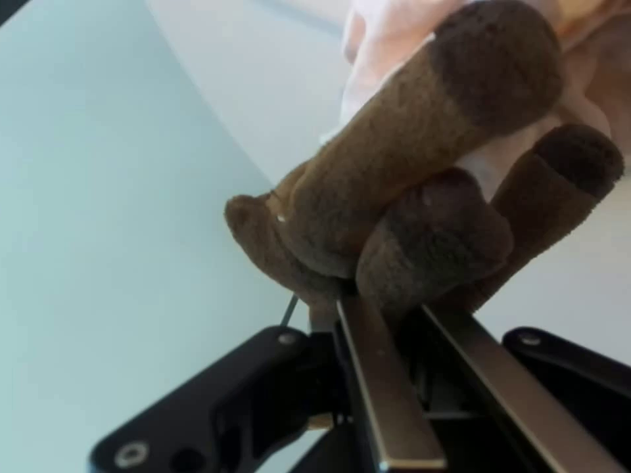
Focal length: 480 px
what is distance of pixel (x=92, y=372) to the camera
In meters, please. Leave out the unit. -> 0.682
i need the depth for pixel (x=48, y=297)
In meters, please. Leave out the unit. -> 0.725
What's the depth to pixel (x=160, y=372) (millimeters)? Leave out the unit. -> 684
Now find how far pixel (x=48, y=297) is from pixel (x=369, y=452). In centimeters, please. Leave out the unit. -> 77.4
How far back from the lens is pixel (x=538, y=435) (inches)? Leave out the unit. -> 3.2
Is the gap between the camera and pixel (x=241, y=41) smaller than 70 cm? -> yes
